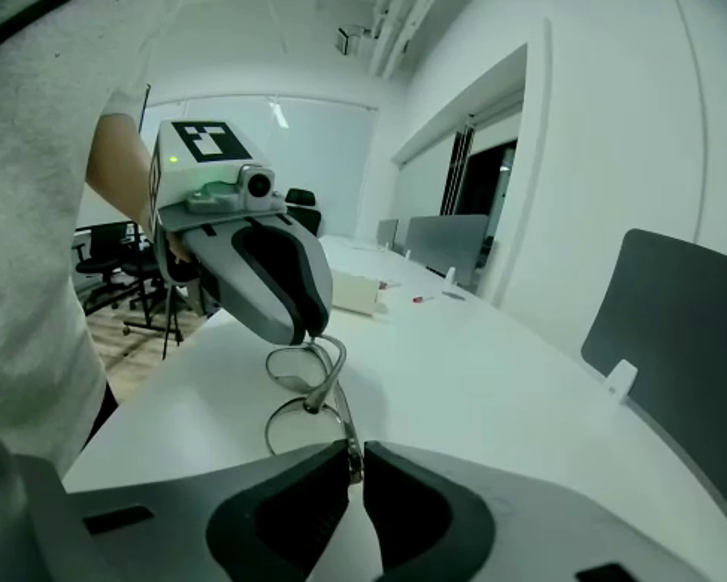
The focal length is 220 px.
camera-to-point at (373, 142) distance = 258 centimeters
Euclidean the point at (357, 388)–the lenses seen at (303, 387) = 5 centimeters
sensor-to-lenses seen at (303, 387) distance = 17 centimeters
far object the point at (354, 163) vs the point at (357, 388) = the point at (354, 163)
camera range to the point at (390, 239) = 192 centimeters
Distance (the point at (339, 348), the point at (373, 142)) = 301 centimeters
